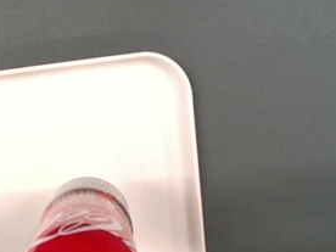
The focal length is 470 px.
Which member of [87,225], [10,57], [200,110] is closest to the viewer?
[87,225]

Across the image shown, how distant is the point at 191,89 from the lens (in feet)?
1.24

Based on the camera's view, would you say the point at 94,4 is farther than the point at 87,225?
Yes

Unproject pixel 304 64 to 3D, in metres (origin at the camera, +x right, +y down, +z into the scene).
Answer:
(0.102, -0.045, 0.388)

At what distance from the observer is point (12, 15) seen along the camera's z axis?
0.35 m

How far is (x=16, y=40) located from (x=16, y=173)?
0.10 metres

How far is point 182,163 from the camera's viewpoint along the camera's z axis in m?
0.38

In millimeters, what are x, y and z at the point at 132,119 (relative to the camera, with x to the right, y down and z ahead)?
(-29, -4, 370)

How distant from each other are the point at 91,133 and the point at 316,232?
201 millimetres

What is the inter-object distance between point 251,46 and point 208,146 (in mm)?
82

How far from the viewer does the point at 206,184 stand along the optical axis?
385 millimetres

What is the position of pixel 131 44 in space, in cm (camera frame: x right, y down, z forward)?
(-3.0, -6.2, 36.8)

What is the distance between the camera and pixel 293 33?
0.39 m

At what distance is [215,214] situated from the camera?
388mm

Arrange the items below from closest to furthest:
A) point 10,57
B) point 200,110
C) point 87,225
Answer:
point 87,225, point 10,57, point 200,110

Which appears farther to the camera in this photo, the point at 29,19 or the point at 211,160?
the point at 211,160

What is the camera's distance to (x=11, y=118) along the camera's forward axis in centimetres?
35.7

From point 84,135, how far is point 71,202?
150mm

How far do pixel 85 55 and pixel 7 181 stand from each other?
117mm

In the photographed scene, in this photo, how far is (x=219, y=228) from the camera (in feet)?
1.28

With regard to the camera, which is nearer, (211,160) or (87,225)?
(87,225)

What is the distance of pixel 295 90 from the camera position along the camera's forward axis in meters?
0.39

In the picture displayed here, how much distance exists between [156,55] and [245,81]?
0.237ft
